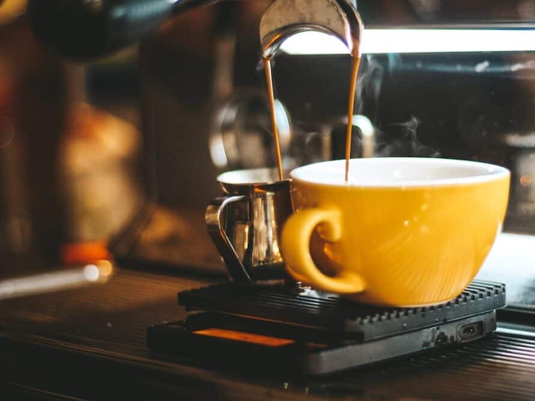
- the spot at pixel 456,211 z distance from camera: 0.554 m
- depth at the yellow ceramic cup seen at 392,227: 0.551 m
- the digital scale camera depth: 0.557 m
